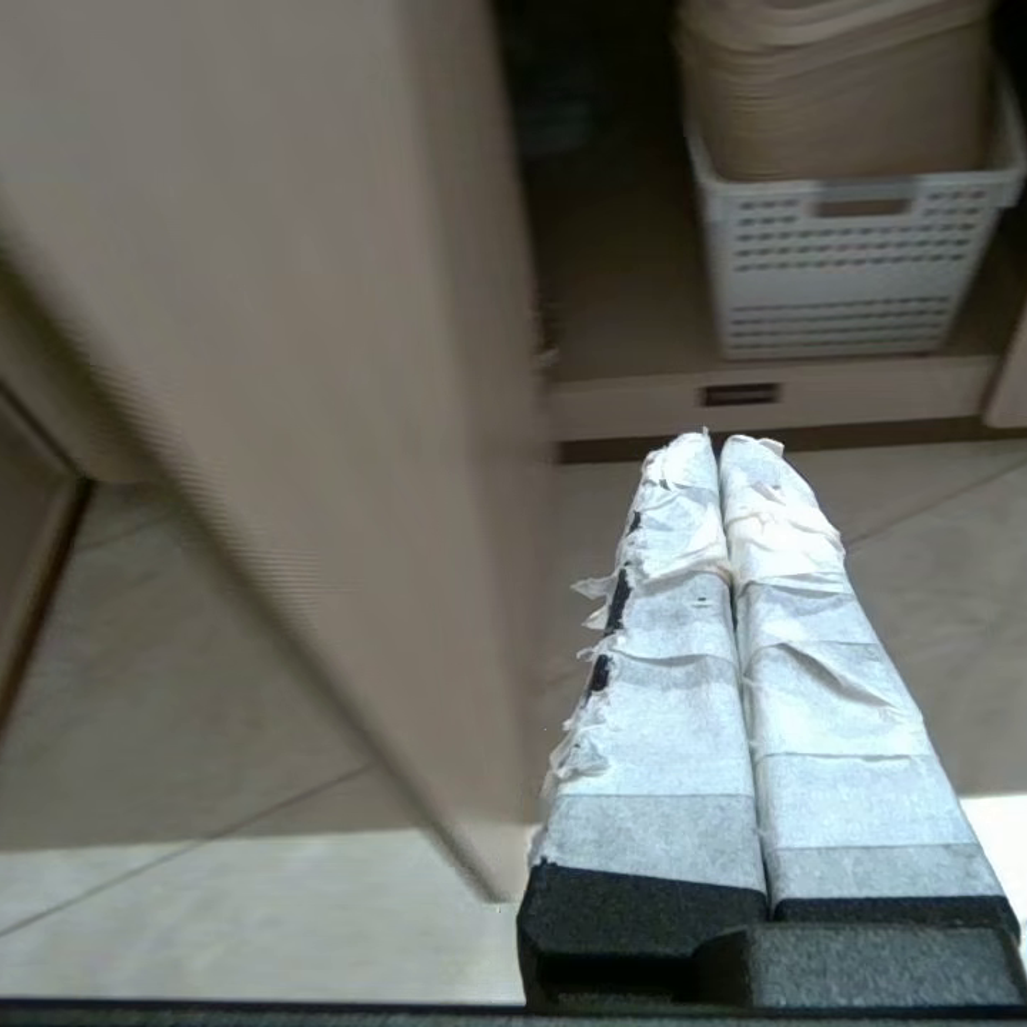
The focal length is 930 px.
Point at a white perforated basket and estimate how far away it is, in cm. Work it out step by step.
Pixel: (843, 258)
Endpoints: (707, 253), (1000, 212)
Size in the image = sqrt((1000 - 707)**2 + (253 - 212)**2) = 296 px
Physical size ~ 23.8 cm
Distance = focal length * physical size / size in the image = 930 * 23.8 / 296 = 74.8 cm
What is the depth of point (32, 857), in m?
0.723
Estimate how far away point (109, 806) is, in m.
0.744
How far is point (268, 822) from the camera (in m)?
0.732
